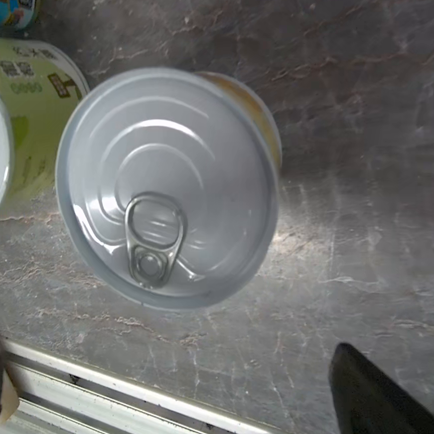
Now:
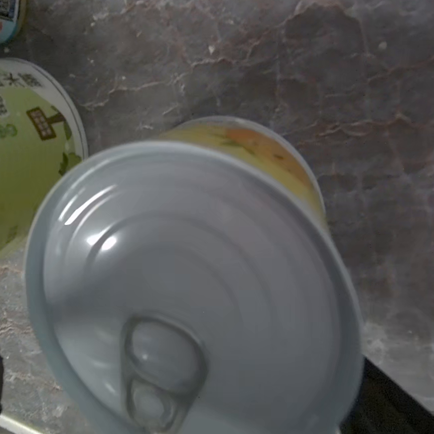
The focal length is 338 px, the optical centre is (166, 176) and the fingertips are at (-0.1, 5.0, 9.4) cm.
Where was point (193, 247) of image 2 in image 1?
[170, 143]
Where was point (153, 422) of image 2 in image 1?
[151, 278]
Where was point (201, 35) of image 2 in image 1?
[178, 9]
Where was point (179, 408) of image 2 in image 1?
[168, 261]
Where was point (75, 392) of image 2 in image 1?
[98, 270]
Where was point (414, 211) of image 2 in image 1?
[346, 133]
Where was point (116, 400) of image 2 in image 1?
[125, 270]
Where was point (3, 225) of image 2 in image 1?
[36, 157]
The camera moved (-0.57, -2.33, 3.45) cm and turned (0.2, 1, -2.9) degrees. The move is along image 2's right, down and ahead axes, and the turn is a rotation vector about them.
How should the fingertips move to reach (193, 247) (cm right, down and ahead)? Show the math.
Match in image 1: (170, 143)
Lens distortion: small, but non-square pixels can throw off triangulation
Depth by eye ≈ 6.7 cm
Right of the camera = (x - centre x) * depth / focal length = (193 - 166) * 6.7 / 338 = 0.5 cm
Down from the camera = (y - centre y) * depth / focal length = (247 - 176) * 6.7 / 338 = 1.4 cm
Offset = (right, down, depth) - fingertips = (0.5, 1.4, 6.7) - (-0.1, 5.0, 9.4) = (0.6, -3.6, -2.7) cm
Between the fingers? no
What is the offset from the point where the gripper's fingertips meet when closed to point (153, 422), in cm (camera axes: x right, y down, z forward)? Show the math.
Match in image 1: (151, 278)
Lens distortion: small
With the camera's turn undone = (151, 278) rotated by (-0.2, -1, 2.9) degrees = (140, 278)
Shift in y = 278 - 422 = -144 px
Pixels from centre = 278 - 176 = 102 px
Depth = (focal length * move down - pixels from centre * move ahead) / shift = (338 * (-2.33) - 102 * 3.45) / (-144) = (-787.54 - 351.9) / (-144) = -1139.44 / (-144) = 7.9 cm
Right of the camera ≈ -0.3 cm
Down from the camera ≈ 5.4 cm
Offset = (right, down, depth) - fingertips = (-0.3, 5.4, 7.9) - (-0.1, 5.0, 9.4) = (-0.2, 0.4, -1.5) cm
Between the fingers? yes
